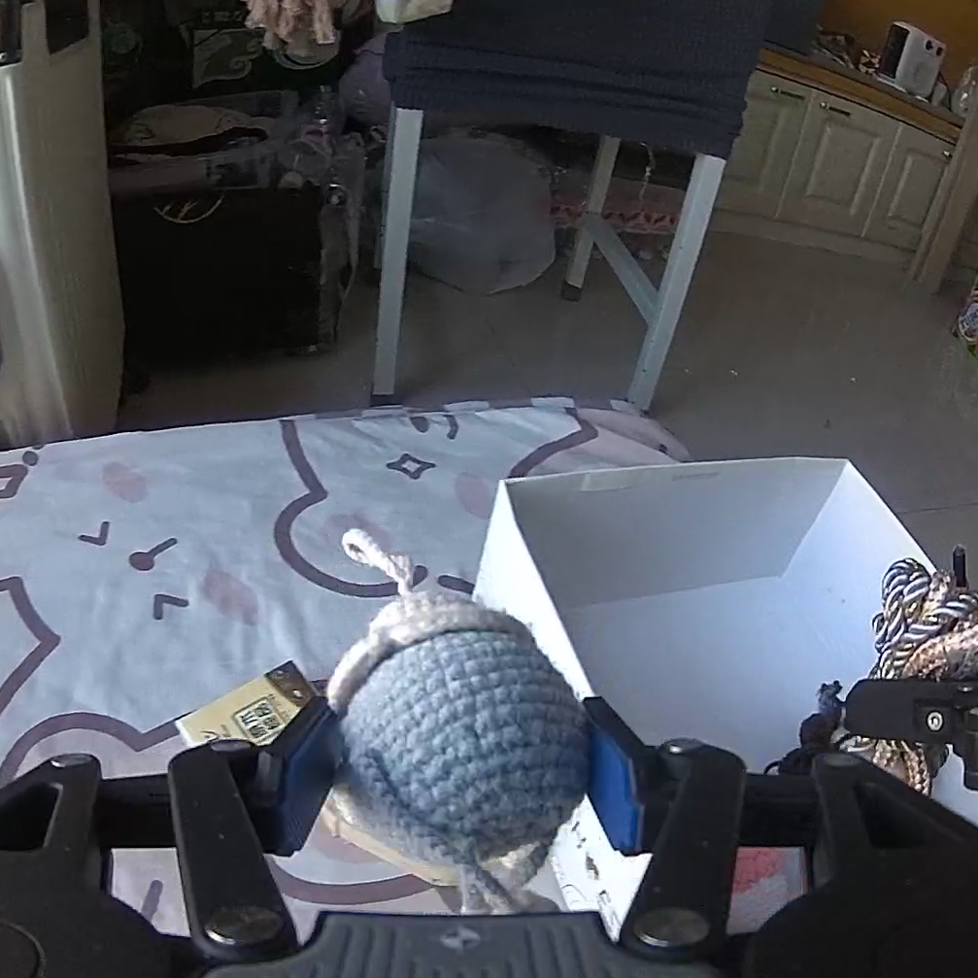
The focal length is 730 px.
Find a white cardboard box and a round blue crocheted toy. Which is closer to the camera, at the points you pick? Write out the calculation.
White cardboard box: at (699, 597), depth ≈ 48.7 cm
Round blue crocheted toy: at (467, 737), depth ≈ 11.7 cm
Depths: 11.7 < 48.7
Answer: round blue crocheted toy
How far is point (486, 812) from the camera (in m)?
0.12
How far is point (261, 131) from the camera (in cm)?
82.8
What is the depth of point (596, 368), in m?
1.03
